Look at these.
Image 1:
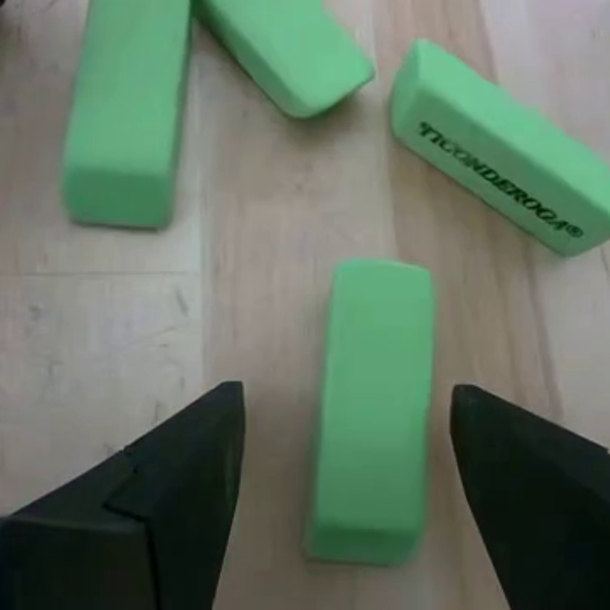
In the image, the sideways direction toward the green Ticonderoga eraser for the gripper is right.
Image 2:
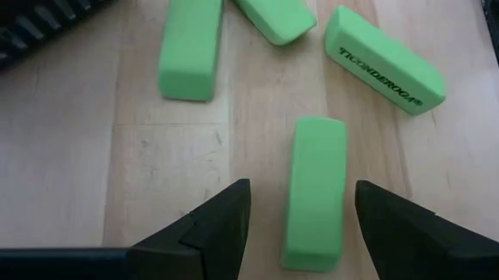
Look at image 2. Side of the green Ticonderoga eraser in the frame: right.
